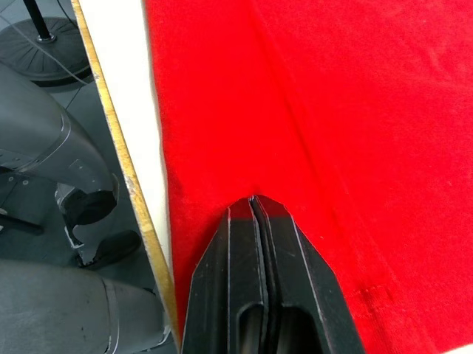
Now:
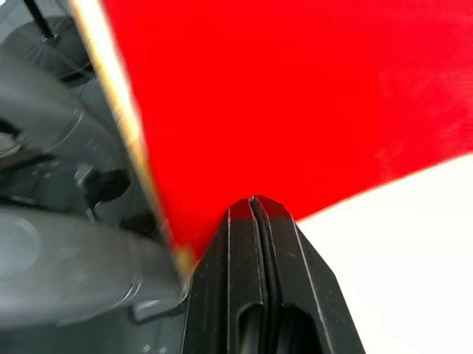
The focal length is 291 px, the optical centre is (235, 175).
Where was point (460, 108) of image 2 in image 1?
out of view
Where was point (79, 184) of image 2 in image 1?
[58, 204]
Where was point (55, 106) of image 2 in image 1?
[41, 122]
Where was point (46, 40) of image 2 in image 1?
[42, 40]
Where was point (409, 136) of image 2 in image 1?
out of view
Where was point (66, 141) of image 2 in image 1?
[49, 161]
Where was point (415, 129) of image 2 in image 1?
out of view
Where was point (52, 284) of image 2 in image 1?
out of view
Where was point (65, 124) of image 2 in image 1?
[50, 142]
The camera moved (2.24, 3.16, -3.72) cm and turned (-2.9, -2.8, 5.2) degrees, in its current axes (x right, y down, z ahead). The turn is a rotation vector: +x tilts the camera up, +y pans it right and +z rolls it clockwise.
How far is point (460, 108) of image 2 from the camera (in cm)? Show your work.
Match in image 1: out of view, so can't triangulate
Depth by eye ≈ 12.6 cm
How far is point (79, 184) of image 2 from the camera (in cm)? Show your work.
Match in image 1: (58, 204)
Lens distortion: small
Without the rotation = (58, 204) rotated by (2.9, 2.8, -5.2) degrees = (80, 203)
Shift in y = 203 - 184 = 19 px
Pixels from centre = 203 - 175 = 28 px
Depth = (focal length × move down - pixels from centre × move ahead) / shift = (291 × 3.16 - 28 × (-3.72)) / 19 = (919.56 - (-104.16)) / 19 = 1023.72 / 19 = 53.9 cm
